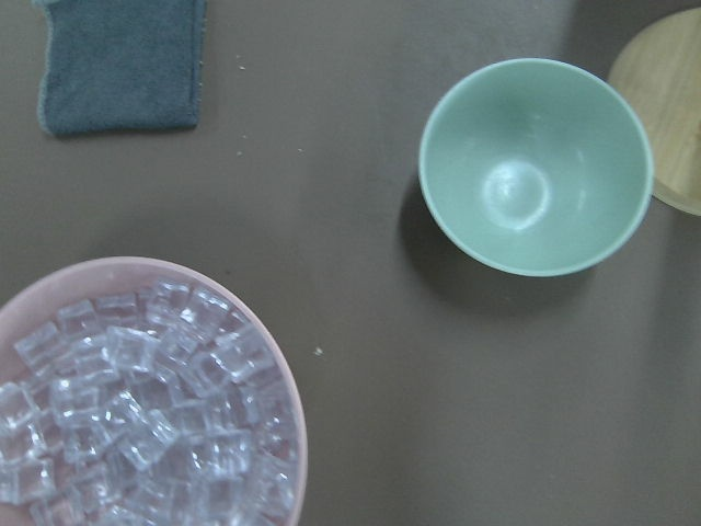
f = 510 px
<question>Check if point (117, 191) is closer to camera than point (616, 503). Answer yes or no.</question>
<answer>No.</answer>
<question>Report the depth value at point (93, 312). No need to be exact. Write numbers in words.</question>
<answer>Twelve inches.</answer>
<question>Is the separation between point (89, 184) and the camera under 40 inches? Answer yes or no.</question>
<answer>Yes.</answer>
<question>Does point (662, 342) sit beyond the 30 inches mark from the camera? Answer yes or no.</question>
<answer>No.</answer>
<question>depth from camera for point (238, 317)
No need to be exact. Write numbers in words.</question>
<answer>Eleven inches.</answer>
